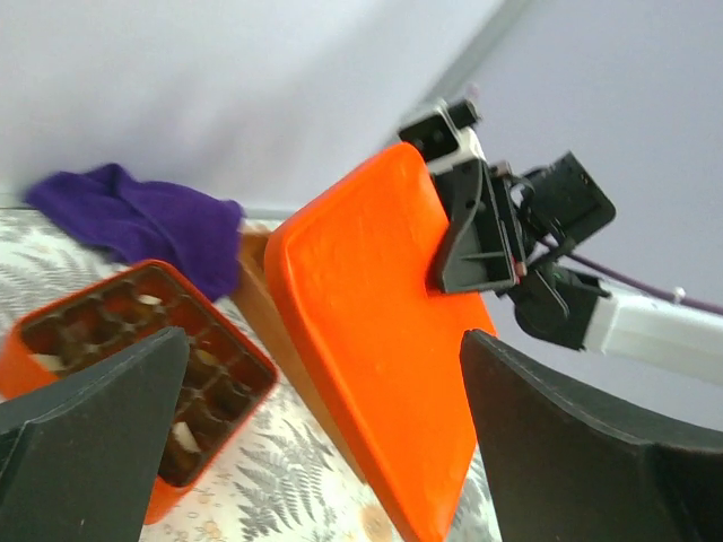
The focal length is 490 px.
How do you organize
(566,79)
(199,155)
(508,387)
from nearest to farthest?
(508,387) < (199,155) < (566,79)

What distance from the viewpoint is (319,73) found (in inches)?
26.91

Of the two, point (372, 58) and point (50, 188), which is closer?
point (50, 188)

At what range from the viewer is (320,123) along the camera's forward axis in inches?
30.48

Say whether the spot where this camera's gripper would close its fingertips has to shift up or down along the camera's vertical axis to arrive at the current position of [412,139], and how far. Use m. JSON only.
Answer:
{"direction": "up", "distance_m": 0.130}

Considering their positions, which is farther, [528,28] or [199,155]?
[528,28]

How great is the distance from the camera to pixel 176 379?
13.9 centimetres

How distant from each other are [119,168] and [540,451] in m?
0.602

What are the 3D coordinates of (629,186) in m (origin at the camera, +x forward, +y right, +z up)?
(0.775, 0.414, 0.130)

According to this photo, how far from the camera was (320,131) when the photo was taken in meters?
0.792

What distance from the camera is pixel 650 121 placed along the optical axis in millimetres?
759

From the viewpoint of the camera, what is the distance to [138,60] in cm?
49.2

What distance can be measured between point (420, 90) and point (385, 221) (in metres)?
0.678

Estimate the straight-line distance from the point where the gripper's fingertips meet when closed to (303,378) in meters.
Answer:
0.444

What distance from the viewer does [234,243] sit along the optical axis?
596 mm

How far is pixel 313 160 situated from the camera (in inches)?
33.25

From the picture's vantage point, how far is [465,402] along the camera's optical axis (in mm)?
310

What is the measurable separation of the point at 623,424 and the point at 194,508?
40.5 centimetres

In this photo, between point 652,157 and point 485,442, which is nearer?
point 485,442

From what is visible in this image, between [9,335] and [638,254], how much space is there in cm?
81.6

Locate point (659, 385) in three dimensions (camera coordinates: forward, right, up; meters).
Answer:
(0.769, 0.456, -0.177)

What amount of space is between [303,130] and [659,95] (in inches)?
21.17

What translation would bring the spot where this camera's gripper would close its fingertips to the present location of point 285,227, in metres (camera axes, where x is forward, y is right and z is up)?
(0.065, -0.022, 0.040)

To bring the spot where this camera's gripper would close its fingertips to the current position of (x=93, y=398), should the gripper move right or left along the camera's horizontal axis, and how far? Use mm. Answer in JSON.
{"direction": "left", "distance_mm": 40}

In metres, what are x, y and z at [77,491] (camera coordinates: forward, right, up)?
(0.084, -0.052, -0.040)

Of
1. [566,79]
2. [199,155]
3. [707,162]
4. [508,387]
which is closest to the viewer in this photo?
[508,387]

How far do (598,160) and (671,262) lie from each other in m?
0.190
